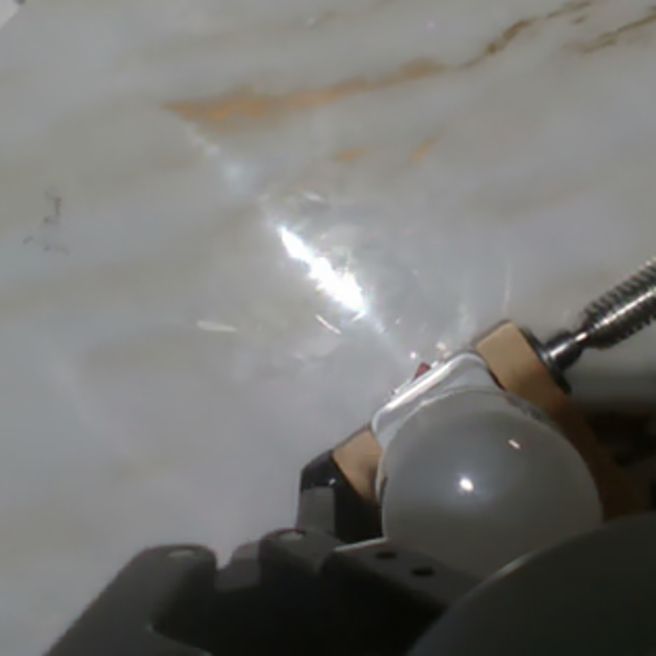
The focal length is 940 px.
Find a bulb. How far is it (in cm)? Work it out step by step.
Pixel: (488, 493)
Edge pixels: (382, 522), (566, 440)
Apparent size = √((566 - 382)² + (522 - 440)²) = 201 px
Physical size ≈ 4.2 cm
Depth = focal length · physical size / apparent size = 940 · 4.2 / 201 = 19.6 cm
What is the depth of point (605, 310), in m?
0.296
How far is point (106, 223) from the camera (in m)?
0.329
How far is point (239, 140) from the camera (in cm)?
32.6
